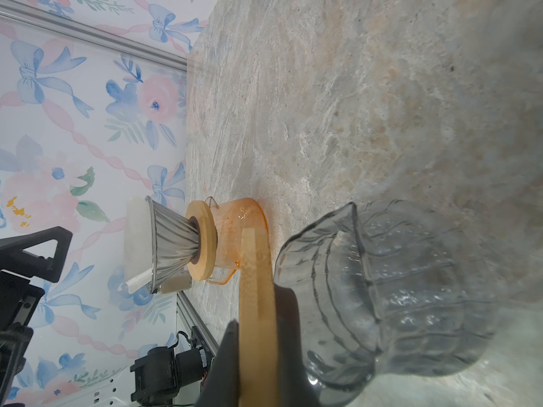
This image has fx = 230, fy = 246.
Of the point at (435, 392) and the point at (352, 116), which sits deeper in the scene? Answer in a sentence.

As for the point at (435, 392) and the point at (352, 116), the farther away is the point at (352, 116).

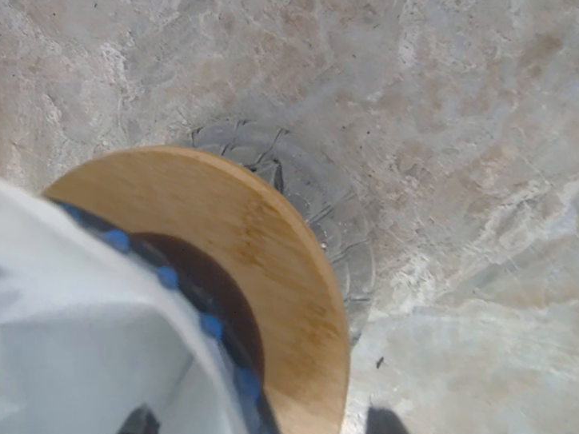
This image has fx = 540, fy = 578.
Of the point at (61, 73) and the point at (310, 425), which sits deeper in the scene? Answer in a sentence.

As for the point at (61, 73) and the point at (310, 425), the farther away is the point at (61, 73).

